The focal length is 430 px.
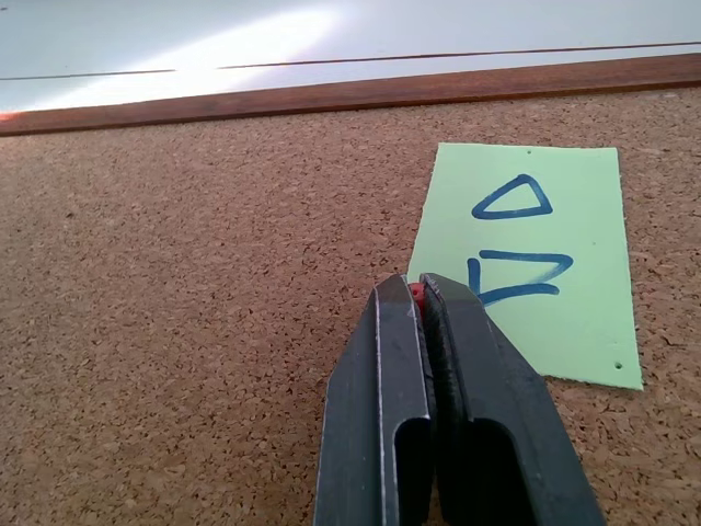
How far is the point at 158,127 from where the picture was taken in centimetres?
18.9

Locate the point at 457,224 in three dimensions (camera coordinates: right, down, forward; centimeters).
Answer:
(3.2, -1.1, 12.3)

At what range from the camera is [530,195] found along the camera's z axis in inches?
4.91

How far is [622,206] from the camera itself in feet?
0.381

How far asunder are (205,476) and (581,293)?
95mm

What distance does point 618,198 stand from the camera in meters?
0.118

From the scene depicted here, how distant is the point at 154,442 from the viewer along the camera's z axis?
0.098 meters

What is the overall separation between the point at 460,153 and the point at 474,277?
0.167ft

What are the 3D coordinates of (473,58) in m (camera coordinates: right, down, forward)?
(0.059, -0.094, 0.198)

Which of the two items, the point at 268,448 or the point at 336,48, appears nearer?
the point at 268,448

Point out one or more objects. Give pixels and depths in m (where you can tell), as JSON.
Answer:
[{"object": "red pushpin", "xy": [415, 292]}, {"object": "green note", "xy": [530, 264], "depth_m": 0.110}]

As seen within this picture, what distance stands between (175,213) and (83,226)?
3.6cm

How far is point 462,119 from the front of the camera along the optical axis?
0.505 ft

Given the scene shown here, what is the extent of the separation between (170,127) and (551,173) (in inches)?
6.03

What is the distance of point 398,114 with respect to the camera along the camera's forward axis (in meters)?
0.163

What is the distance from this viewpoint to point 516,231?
0.385 feet

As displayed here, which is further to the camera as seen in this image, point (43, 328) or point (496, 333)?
point (43, 328)

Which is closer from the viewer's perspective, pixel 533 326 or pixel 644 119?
pixel 533 326
